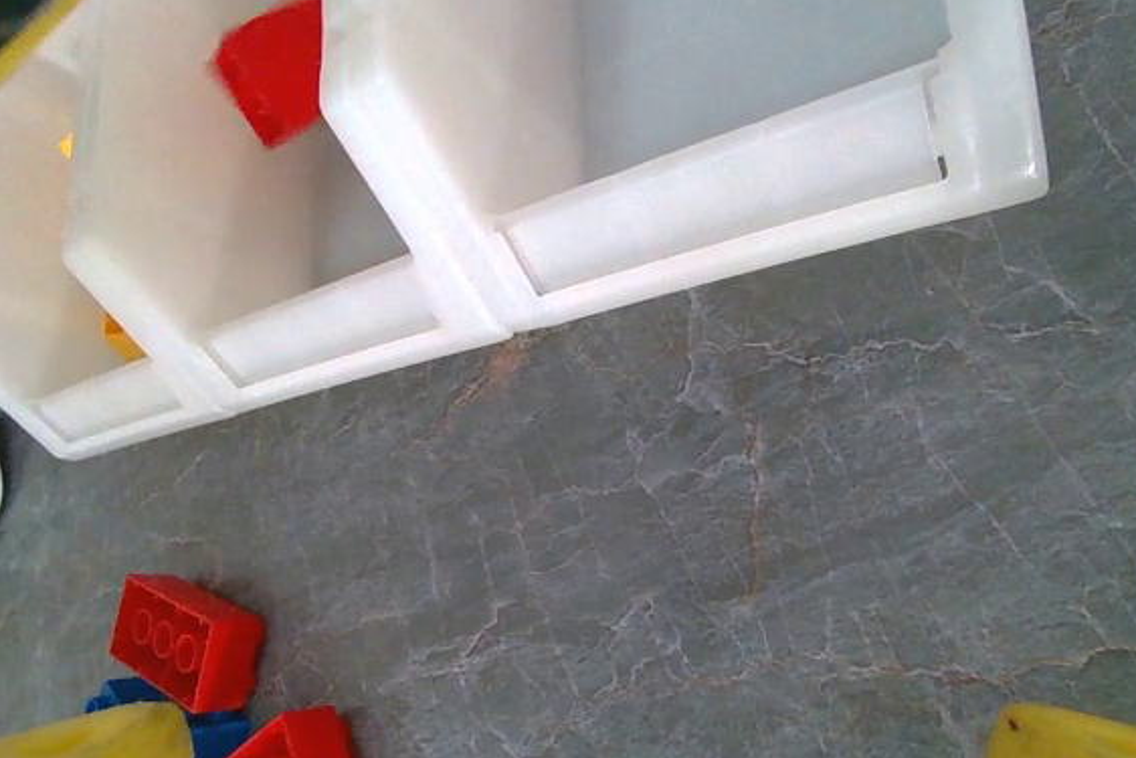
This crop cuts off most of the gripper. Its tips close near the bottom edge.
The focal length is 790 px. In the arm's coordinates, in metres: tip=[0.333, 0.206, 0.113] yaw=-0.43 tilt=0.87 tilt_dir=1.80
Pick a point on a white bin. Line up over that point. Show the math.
White bin: at (611, 138)
Where the gripper would land: (848, 679)
Offset right in the picture ≈ -0.054 m
Offset up in the picture ≈ 0.144 m
Picture right, in the arm's axes = (cos(yaw), sin(yaw)) = (cos(-0.43), sin(-0.43)) = (0.909, -0.417)
Picture up, in the arm's axes = (-sin(yaw), cos(yaw)) = (0.417, 0.909)
Move = offset right * picture right + offset up * picture up = -0.054 * (0.909, -0.417) + 0.144 * (0.417, 0.909) = (0.011, 0.153) m
Target = tip + move = (0.333, 0.206) + (0.011, 0.153) = (0.344, 0.359) m
Distance to move = sqrt(0.011^2 + 0.153^2) = 0.153 m
Already lined up (within 0.02 m)? 0.153 >= 0.02, so no
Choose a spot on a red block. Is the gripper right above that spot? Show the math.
Red block: at (180, 635)
Where the gripper would land: (848, 679)
Offset right in the picture ≈ -0.224 m
Offset up in the picture ≈ 0.005 m
Picture right, in the arm's axes = (cos(yaw), sin(yaw)) = (cos(-0.43), sin(-0.43)) = (0.909, -0.417)
Picture up, in the arm's axes = (-sin(yaw), cos(yaw)) = (0.417, 0.909)
Move = offset right * picture right + offset up * picture up = -0.224 * (0.909, -0.417) + 0.005 * (0.417, 0.909) = (-0.202, 0.098) m
Target = tip + move = (0.333, 0.206) + (-0.202, 0.098) = (0.131, 0.304) m
Distance to move = sqrt((-0.202)^2 + 0.098^2) = 0.225 m
Lined up (within 0.02 m)? 0.225 >= 0.02, so no
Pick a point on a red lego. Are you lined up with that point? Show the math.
Red lego: at (269, 57)
Where the gripper would land: (848, 679)
Offset right in the picture ≈ -0.149 m
Offset up in the picture ≈ 0.184 m
Picture right, in the arm's axes = (cos(yaw), sin(yaw)) = (cos(-0.43), sin(-0.43)) = (0.909, -0.417)
Picture up, in the arm's axes = (-sin(yaw), cos(yaw)) = (0.417, 0.909)
Move = offset right * picture right + offset up * picture up = -0.149 * (0.909, -0.417) + 0.184 * (0.417, 0.909) = (-0.059, 0.229) m
Target = tip + move = (0.333, 0.206) + (-0.059, 0.229) = (0.274, 0.435) m
Distance to move = sqrt((-0.059)^2 + 0.229^2) = 0.236 m
Lined up (within 0.02 m)? 0.236 >= 0.02, so no
